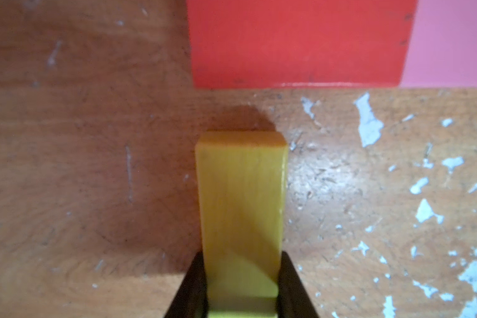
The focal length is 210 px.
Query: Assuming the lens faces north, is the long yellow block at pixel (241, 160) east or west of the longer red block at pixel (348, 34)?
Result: west
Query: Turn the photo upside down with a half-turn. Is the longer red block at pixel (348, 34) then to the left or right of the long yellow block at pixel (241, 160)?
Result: left
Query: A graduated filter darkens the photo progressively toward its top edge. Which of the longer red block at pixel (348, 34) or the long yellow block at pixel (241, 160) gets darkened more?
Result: the longer red block
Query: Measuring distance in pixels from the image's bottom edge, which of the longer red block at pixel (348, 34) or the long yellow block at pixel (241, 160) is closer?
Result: the long yellow block
